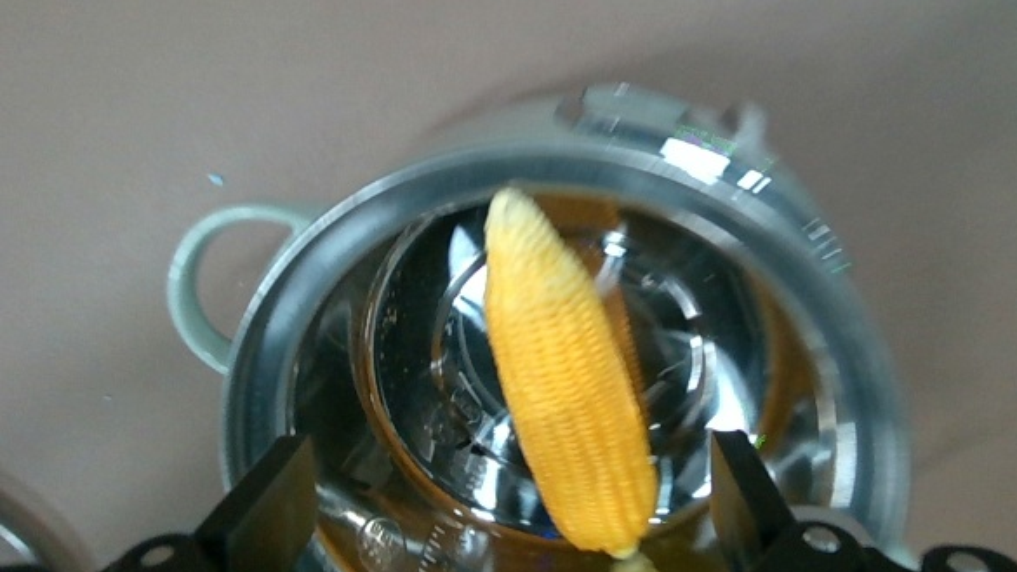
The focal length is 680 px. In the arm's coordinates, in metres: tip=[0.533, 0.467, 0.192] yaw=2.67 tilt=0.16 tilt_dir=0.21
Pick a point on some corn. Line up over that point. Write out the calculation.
Corn: pixel (569, 393)
Where the gripper would land: (550, 331)
Error right in the image ~ 0.006 m
Error up in the image ~ -0.025 m
Image right, in the arm's axes = (cos(yaw), sin(yaw)) = (cos(2.67), sin(2.67)) = (-0.891, 0.454)
Image up, in the arm's axes = (-sin(yaw), cos(yaw)) = (-0.454, -0.891)
Move = error right * image right + error up * image up = 0.006 * (-0.891, 0.454) + (-0.025) * (-0.454, -0.891) = (0.006, 0.025) m
Target = tip + move = (0.533, 0.467) + (0.006, 0.025) = (0.539, 0.492) m
Distance to move = sqrt(0.006**2 + 0.025**2) = 0.026 m
Lined up before the move (within 0.02 m)? 0.026 >= 0.02, so no
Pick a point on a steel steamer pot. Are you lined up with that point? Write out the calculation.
Steel steamer pot: pixel (357, 350)
Where the gripper would land: (550, 331)
Error right in the image ~ -0.091 m
Error up in the image ~ -0.033 m
Image right, in the arm's axes = (cos(yaw), sin(yaw)) = (cos(2.67), sin(2.67)) = (-0.891, 0.454)
Image up, in the arm's axes = (-sin(yaw), cos(yaw)) = (-0.454, -0.891)
Move = error right * image right + error up * image up = -0.091 * (-0.891, 0.454) + (-0.033) * (-0.454, -0.891) = (0.096, -0.012) m
Target = tip + move = (0.533, 0.467) + (0.096, -0.012) = (0.629, 0.455) m
Distance to move = sqrt(0.096**2 + (-0.012)**2) = 0.097 m
Lined up (within 0.02 m)? 0.097 >= 0.02, so no
